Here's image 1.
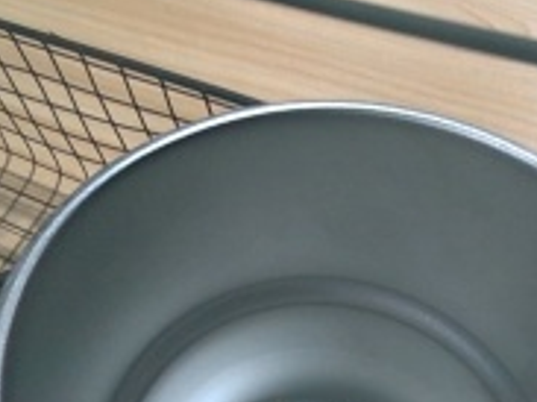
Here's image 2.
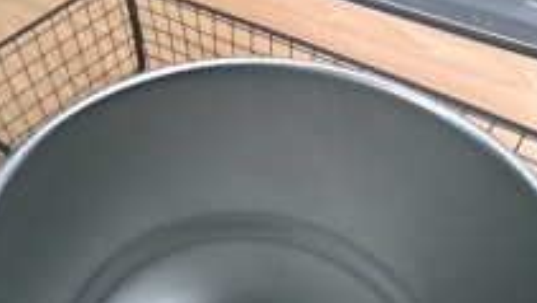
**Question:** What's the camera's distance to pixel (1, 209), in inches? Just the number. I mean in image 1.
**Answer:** 9.6

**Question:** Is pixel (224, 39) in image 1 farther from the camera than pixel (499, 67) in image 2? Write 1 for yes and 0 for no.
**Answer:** 0

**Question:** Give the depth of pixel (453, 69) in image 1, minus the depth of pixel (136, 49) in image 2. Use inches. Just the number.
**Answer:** -4.0

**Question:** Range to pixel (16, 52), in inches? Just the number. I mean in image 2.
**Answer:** 16.6

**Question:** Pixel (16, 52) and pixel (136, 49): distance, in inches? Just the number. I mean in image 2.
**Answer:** 4.6

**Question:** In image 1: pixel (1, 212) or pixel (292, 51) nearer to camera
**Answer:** pixel (1, 212)

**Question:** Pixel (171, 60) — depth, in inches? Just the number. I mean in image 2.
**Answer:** 16.2

